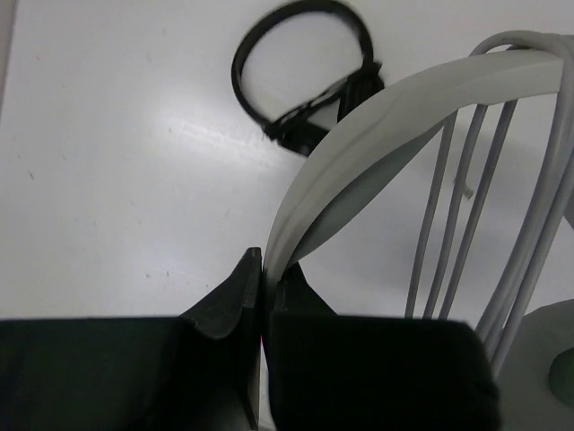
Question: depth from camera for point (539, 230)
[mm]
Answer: 104 millimetres or so.

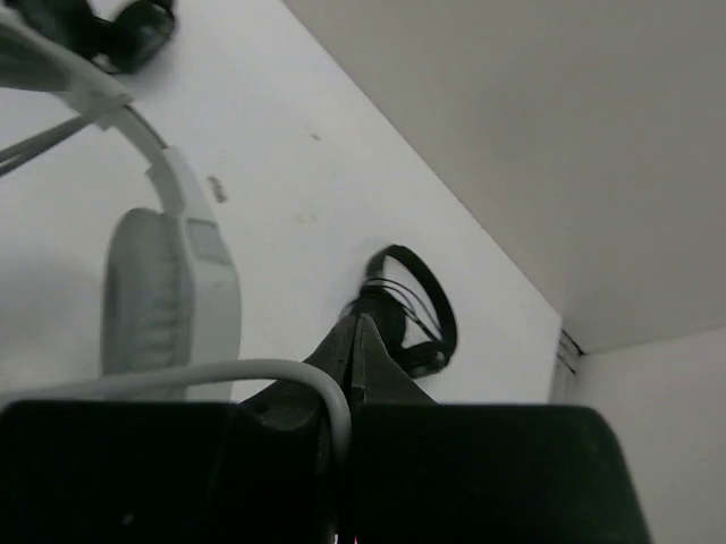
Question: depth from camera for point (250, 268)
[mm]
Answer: 451 millimetres or so.

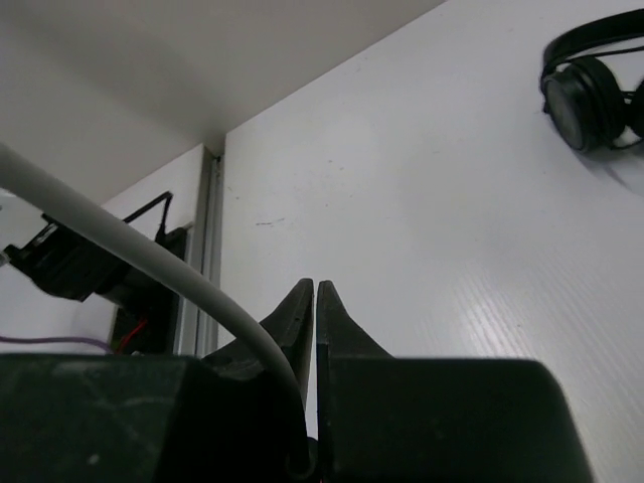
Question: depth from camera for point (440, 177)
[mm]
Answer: 377 millimetres or so.

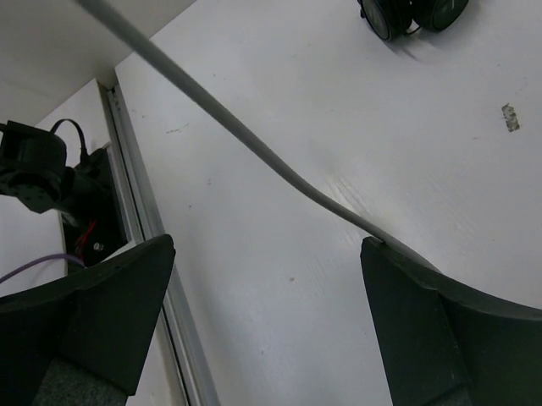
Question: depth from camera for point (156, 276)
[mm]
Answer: 128 millimetres or so.

